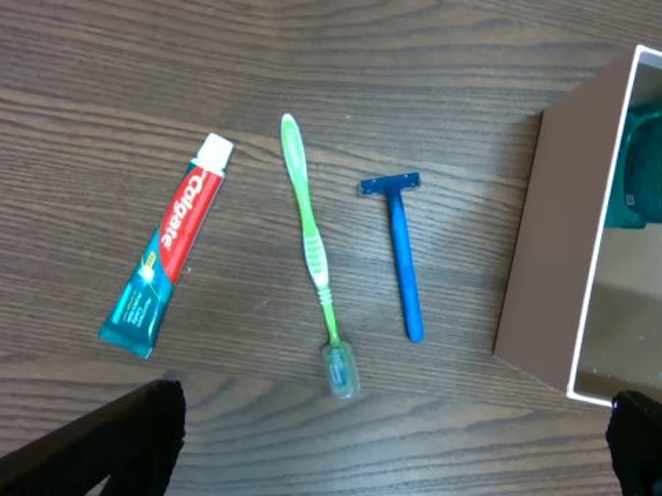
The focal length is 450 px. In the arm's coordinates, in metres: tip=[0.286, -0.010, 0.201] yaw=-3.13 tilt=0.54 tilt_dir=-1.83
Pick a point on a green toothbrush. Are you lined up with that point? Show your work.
Green toothbrush: pixel (339, 358)
Going straight down, the gripper lands at: (342, 316)
Gap right in the picture ≈ -0.002 m
Gap up in the picture ≈ -0.024 m
Picture right, in the arm's axes = (cos(yaw), sin(yaw)) = (cos(-3.13), sin(-3.13)) = (-1.000, -0.012)
Picture up, in the arm's axes = (-sin(yaw), cos(yaw)) = (0.012, -1.000)
Move = gap right × picture right + gap up × picture up = -0.002 × (-1.000, -0.012) + (-0.024) × (0.012, -1.000) = (0.002, 0.024) m
Goal = tip + move = (0.286, -0.010) + (0.002, 0.024) = (0.288, 0.014) m
Distance to move = √(0.002² + 0.024²) = 0.024 m
Lined up (within 0.02 m)? 0.024 ≥ 0.02, so no
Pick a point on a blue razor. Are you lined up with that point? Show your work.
Blue razor: pixel (390, 185)
Going straight down, the gripper lands at: (342, 316)
Gap right in the picture ≈ 0.029 m
Gap up in the picture ≈ 0.088 m
Picture right, in the arm's axes = (cos(yaw), sin(yaw)) = (cos(-3.13), sin(-3.13)) = (-1.000, -0.012)
Picture up, in the arm's axes = (-sin(yaw), cos(yaw)) = (0.012, -1.000)
Move = gap right × picture right + gap up × picture up = 0.029 × (-1.000, -0.012) + 0.088 × (0.012, -1.000) = (-0.028, -0.088) m
Goal = tip + move = (0.286, -0.010) + (-0.028, -0.088) = (0.258, -0.098) m
Distance to move = √((-0.028)² + (-0.088)²) = 0.092 m
Lined up (within 0.02 m)? 0.092 ≥ 0.02, so no
